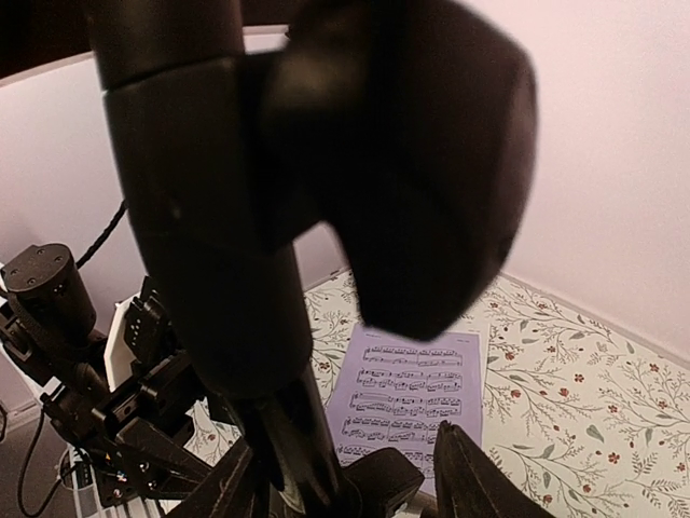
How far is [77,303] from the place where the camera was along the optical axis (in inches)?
8.18

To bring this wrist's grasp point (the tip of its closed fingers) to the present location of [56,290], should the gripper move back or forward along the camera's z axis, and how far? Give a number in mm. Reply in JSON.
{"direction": "forward", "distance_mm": 96}

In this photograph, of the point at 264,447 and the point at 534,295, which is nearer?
the point at 264,447

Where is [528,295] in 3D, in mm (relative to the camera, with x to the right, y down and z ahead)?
(346, 73, 637)

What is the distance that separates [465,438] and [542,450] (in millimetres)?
412

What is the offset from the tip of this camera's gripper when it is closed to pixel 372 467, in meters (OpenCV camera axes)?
(0.008, 0.025, 0.026)

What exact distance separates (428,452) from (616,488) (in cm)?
24.8

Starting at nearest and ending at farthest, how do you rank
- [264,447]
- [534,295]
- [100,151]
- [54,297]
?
[264,447] → [54,297] → [100,151] → [534,295]

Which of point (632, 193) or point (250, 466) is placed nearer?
point (250, 466)

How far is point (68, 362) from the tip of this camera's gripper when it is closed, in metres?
0.244

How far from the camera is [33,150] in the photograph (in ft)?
1.352

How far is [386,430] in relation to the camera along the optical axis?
0.444 m

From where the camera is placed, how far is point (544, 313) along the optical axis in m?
0.585

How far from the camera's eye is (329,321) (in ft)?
2.144

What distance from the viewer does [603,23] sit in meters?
0.372

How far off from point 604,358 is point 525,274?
252 mm

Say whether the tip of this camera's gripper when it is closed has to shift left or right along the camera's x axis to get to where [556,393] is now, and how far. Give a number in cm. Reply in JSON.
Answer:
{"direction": "right", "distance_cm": 29.9}

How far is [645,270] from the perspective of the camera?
463 millimetres

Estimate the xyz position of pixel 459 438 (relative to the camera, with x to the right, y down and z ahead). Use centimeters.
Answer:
(2.9, 4.6, 8.2)

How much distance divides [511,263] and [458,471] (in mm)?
704

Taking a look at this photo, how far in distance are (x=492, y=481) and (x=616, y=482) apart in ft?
1.452

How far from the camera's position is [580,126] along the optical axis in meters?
0.481

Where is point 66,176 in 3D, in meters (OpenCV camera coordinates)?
(-0.449, -0.129, 0.461)

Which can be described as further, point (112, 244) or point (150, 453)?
point (112, 244)

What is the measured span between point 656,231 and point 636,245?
0.143 feet

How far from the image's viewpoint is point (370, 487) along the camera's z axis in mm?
110

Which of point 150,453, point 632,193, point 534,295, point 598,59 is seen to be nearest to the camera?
point 150,453
